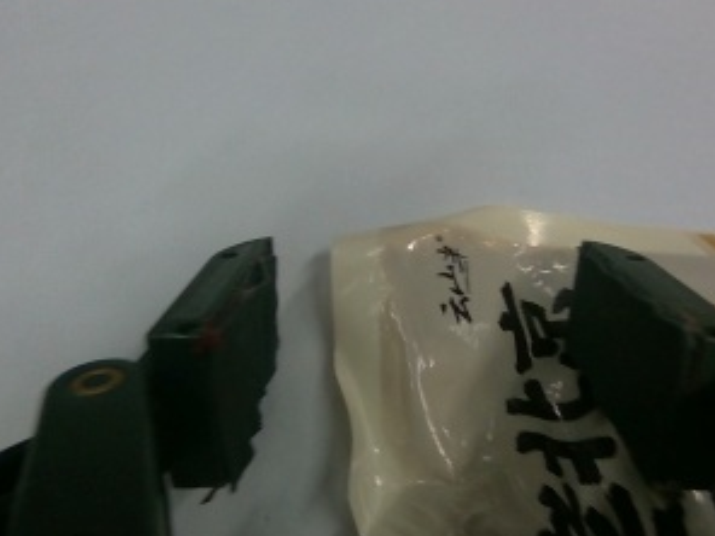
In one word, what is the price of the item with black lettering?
Unknown
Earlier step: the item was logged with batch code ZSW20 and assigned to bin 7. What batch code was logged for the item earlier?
Batch code ZSW20
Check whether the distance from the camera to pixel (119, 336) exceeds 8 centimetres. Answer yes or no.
yes
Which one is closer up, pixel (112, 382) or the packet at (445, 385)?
pixel (112, 382)
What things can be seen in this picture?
A cream plastic packet with black writing, a pale surface and the dark jaws of a gripper are in view.
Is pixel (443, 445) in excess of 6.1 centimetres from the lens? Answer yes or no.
yes
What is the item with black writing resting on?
It is resting on a plain, pale surface.
